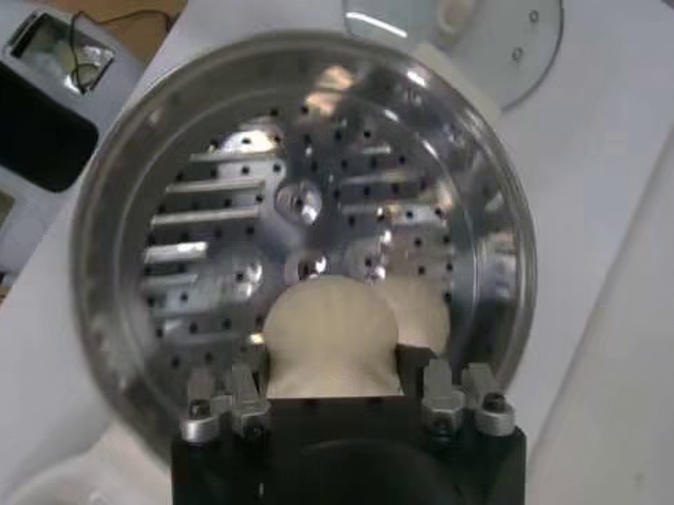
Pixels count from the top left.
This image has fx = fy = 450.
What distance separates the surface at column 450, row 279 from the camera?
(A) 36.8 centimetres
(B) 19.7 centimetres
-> A
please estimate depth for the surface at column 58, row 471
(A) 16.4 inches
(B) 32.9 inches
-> A
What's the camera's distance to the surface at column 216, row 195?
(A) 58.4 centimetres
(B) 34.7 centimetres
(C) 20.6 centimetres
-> B
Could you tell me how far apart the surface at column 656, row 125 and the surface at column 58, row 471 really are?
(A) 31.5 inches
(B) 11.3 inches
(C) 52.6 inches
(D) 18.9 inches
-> A
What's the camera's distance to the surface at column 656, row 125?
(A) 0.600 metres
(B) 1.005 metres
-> A
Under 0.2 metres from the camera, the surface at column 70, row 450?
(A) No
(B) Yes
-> A
